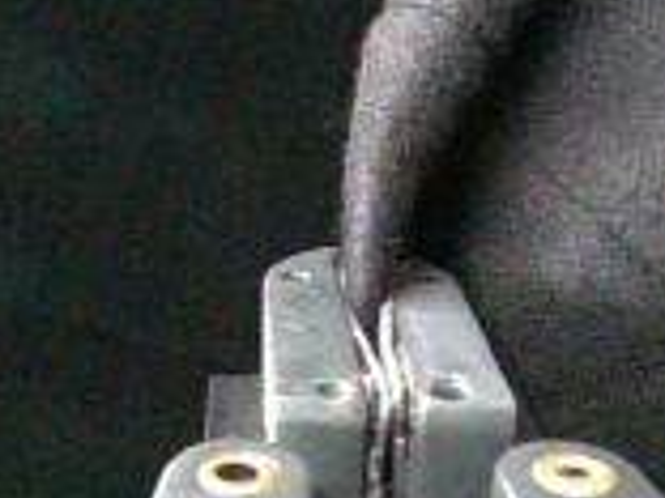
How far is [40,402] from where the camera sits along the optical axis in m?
1.329

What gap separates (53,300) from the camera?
51.86 inches

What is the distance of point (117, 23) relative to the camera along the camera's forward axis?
51.46 inches

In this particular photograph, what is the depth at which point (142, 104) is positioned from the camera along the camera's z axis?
1340 millimetres

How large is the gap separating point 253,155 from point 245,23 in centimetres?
19.8

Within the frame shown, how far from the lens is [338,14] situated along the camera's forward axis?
1.462 metres

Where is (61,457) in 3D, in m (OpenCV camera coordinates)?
(-0.406, 0.313, 1.356)

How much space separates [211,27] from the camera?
1371 mm

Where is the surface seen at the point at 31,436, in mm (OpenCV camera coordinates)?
(-443, 276, 1332)

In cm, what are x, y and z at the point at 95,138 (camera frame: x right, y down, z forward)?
(-34.1, -15.9, 131.6)

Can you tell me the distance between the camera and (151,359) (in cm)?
140.0

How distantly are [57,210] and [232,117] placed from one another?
29.9 cm

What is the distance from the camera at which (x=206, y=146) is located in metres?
1.393

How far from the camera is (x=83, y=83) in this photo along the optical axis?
1297mm
